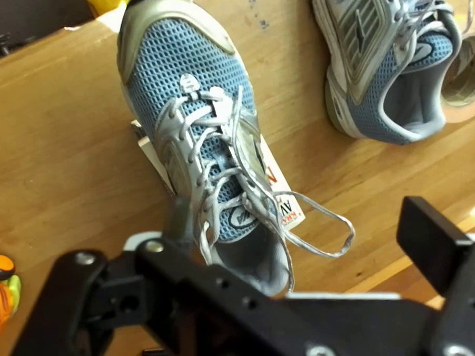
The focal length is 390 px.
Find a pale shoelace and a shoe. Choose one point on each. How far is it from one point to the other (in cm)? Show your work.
Pale shoelace: at (215, 96), depth ≈ 28.8 cm
Shoe: at (187, 85), depth ≈ 28.4 cm
Gap in the image plane ≈ 2.2 cm
Depth gap = 28.8 - 28.4 = 0.4 cm
Distance = √(gap in the image plane² + depth gap²) = √(2.2² + 0.4²) = 2.2 cm
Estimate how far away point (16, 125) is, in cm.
35.6
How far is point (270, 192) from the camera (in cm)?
29.3
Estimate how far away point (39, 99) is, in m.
0.354
